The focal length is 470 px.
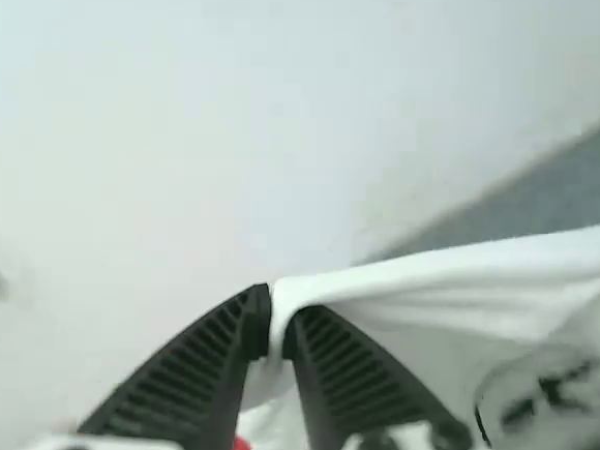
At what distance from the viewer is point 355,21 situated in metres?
0.453

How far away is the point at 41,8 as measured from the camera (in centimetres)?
40.0

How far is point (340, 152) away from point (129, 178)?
0.758ft

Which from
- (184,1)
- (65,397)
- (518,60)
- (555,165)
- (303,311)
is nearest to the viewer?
(303,311)

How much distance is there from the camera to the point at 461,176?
1.895 ft

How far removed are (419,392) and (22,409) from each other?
28.17 inches

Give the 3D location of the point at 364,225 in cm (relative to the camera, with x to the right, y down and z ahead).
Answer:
(8.2, 0.0, 58.8)

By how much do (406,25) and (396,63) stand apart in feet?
0.122

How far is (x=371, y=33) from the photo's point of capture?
463 mm

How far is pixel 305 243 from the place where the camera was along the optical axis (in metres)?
0.586

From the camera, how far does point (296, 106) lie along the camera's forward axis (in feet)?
1.599

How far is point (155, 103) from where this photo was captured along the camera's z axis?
0.460 meters

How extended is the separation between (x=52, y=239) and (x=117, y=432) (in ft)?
1.626

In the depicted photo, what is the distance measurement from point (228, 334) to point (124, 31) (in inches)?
15.67

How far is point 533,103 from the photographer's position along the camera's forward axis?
0.541 meters

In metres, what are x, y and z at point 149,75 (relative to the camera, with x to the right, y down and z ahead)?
(-0.144, -0.143, 0.446)

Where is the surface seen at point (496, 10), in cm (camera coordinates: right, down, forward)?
(19.9, -21.8, 47.5)

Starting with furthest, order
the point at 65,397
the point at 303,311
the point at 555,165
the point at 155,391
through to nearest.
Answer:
the point at 65,397
the point at 555,165
the point at 303,311
the point at 155,391

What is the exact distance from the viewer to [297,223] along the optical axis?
0.568 m

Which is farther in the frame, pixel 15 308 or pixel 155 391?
pixel 15 308

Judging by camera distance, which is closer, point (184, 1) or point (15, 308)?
point (184, 1)

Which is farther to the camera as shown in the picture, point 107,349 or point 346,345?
point 107,349

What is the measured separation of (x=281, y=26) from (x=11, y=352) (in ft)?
1.670
